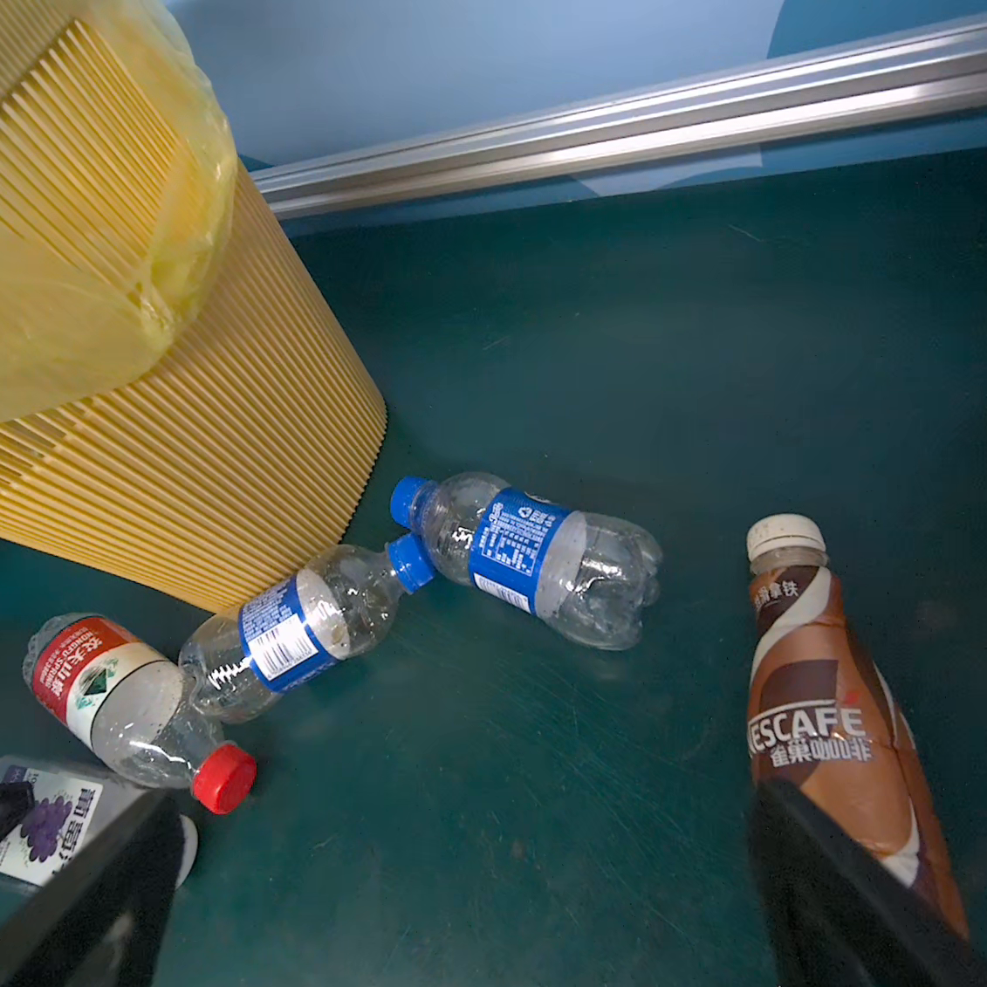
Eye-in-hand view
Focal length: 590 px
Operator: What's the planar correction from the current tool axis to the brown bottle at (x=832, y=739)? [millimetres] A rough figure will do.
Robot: 144mm to the right, then 89mm down
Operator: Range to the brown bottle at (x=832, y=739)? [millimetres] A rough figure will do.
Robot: about 216mm
